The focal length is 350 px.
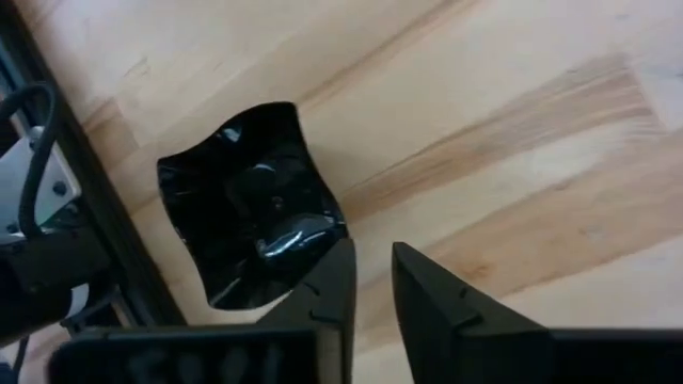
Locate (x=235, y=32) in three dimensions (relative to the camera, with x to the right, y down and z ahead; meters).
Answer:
(-0.062, -0.092, 0.195)

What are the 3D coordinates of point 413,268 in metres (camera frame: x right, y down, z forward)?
(0.017, 0.018, 0.084)

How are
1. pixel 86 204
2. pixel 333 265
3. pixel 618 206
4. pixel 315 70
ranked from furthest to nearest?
1. pixel 86 204
2. pixel 315 70
3. pixel 618 206
4. pixel 333 265

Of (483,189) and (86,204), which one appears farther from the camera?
(86,204)

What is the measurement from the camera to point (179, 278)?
0.772 ft

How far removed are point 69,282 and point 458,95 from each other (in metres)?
0.230

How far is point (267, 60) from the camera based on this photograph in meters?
0.191

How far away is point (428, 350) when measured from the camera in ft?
0.234

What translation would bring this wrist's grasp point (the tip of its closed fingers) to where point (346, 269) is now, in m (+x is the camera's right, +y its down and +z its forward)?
(-0.010, -0.001, -0.027)

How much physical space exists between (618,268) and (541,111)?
3.11 inches

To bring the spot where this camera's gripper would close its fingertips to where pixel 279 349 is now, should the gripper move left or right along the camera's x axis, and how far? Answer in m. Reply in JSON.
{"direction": "left", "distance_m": 0.017}

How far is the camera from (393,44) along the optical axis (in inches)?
6.67

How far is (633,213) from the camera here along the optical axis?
14.9 cm

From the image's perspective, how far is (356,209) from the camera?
18.8 centimetres

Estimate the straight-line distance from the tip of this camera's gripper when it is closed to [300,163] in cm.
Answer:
6.4

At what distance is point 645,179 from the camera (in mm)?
146

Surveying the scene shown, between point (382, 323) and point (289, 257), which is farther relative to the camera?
point (382, 323)

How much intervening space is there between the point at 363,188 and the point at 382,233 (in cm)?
2.6

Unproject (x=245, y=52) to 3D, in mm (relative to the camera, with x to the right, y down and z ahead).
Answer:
(-56, -80, 194)

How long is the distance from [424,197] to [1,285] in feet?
0.689

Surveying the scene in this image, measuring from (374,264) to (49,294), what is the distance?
17.6cm

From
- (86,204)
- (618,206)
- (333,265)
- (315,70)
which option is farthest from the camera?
(86,204)

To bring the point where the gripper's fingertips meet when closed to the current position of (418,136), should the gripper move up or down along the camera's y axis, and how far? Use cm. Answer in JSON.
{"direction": "up", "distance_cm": 4.8}

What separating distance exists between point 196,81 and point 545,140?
19.3 cm

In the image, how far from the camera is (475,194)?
16.8cm

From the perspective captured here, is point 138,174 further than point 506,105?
Yes

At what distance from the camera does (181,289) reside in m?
0.236
